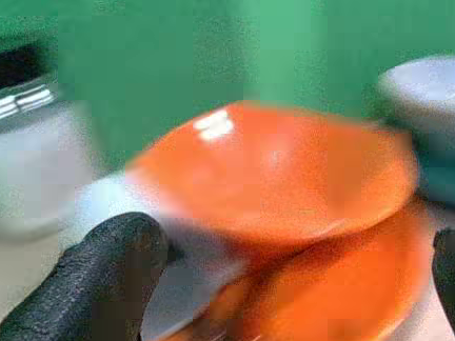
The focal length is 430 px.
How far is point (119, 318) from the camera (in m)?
0.076
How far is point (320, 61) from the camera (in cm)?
42.9
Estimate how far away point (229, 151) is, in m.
0.342
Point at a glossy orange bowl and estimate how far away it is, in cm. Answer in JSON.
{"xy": [268, 177], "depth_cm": 34.9}
